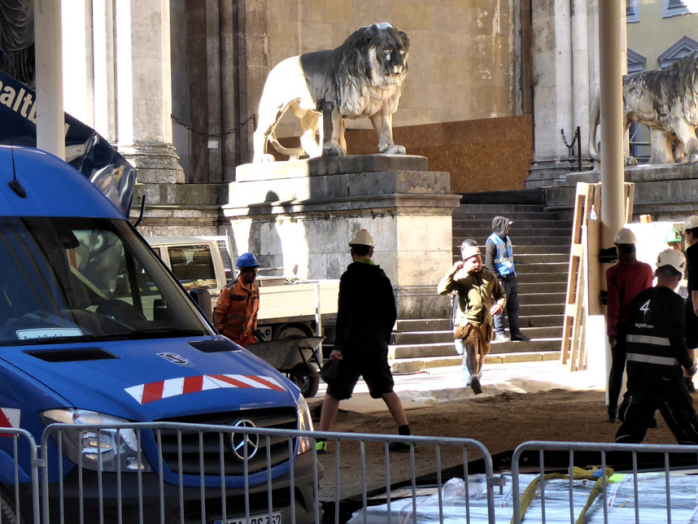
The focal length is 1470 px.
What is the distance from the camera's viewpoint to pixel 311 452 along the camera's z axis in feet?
24.3

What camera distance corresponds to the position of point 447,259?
2260cm

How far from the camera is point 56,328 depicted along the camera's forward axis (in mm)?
7652

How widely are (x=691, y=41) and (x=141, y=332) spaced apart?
2235 inches

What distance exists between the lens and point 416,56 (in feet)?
122

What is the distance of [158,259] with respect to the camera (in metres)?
8.79

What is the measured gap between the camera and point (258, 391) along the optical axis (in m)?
7.53

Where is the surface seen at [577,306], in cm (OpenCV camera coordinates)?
(307, 60, 1997)

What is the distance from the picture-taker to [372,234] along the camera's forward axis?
22274 millimetres

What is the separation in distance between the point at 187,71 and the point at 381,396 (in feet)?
68.6

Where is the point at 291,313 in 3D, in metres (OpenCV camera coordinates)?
(-0.70, 0.63, 17.98)

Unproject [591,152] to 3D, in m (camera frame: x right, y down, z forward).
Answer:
(5.13, -2.32, 31.23)

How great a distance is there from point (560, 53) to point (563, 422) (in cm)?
1892

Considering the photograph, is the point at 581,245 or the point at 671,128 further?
the point at 671,128

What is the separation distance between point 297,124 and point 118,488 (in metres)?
27.0

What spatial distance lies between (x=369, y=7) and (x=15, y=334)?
29456 millimetres

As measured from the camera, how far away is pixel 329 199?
22472 millimetres

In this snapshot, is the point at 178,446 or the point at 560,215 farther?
the point at 560,215

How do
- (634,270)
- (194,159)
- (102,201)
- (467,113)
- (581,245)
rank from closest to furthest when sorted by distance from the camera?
(102,201)
(634,270)
(581,245)
(194,159)
(467,113)

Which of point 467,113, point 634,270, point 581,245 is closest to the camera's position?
point 634,270

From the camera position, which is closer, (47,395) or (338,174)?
(47,395)

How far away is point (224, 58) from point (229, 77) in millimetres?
487

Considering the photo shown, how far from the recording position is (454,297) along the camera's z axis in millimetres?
17634
